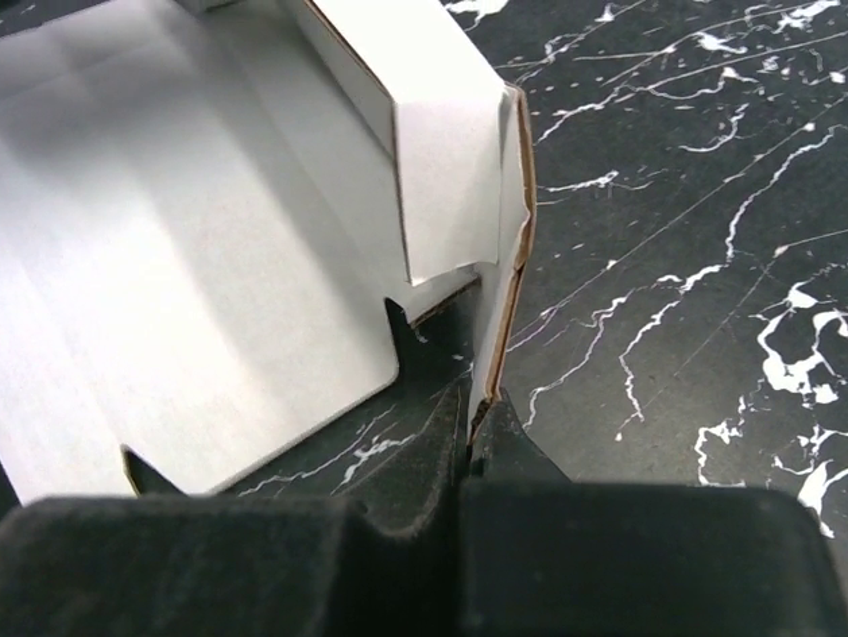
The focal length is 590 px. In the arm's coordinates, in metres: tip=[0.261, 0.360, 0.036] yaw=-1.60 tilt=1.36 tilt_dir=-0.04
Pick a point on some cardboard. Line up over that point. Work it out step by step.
Cardboard: at (229, 172)
Going straight down, the gripper lands at: (473, 424)
Gap right in the picture ≈ -0.078 m
Gap up in the picture ≈ 0.076 m
Picture right, in the arm's axes = (cos(yaw), sin(yaw)) = (cos(-1.60), sin(-1.60)) = (-0.029, -1.000)
Picture up, in the arm's axes = (-sin(yaw), cos(yaw)) = (1.000, -0.029)
Move = gap right · picture right + gap up · picture up = -0.078 · (-0.029, -1.000) + 0.076 · (1.000, -0.029) = (0.078, 0.076) m
Goal = tip + move = (0.261, 0.360) + (0.078, 0.076) = (0.339, 0.436) m
Length of the move = √(0.078² + 0.076²) = 0.109 m
Lined up before the move (within 0.02 m)? 0.109 ≥ 0.02, so no
